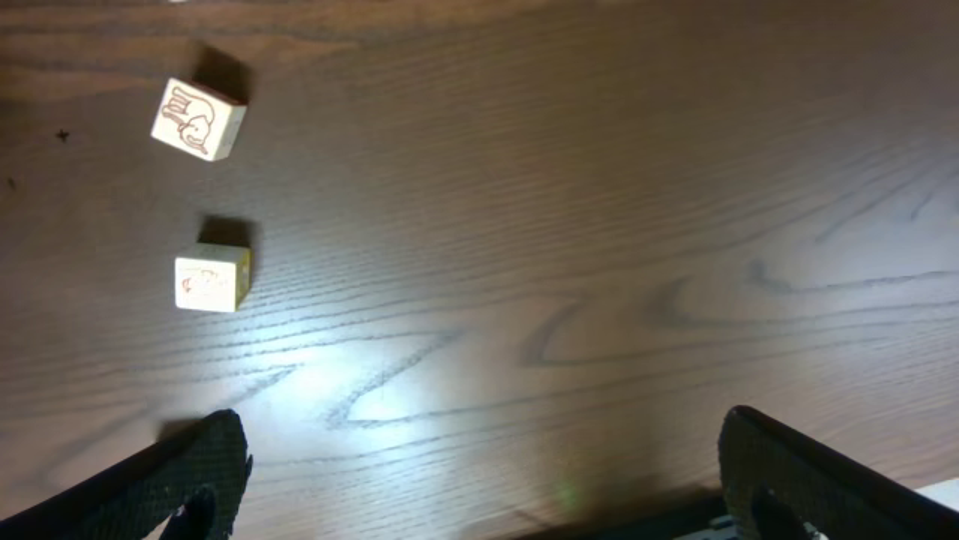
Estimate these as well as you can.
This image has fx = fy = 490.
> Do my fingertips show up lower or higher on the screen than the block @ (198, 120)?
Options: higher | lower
lower
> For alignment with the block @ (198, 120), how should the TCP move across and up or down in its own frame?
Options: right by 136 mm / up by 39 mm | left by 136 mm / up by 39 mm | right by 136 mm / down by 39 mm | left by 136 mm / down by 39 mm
left by 136 mm / up by 39 mm
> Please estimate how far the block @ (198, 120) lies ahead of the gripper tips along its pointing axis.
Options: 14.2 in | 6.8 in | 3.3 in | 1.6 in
6.8 in
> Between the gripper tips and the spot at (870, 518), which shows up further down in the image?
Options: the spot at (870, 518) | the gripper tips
the spot at (870, 518)
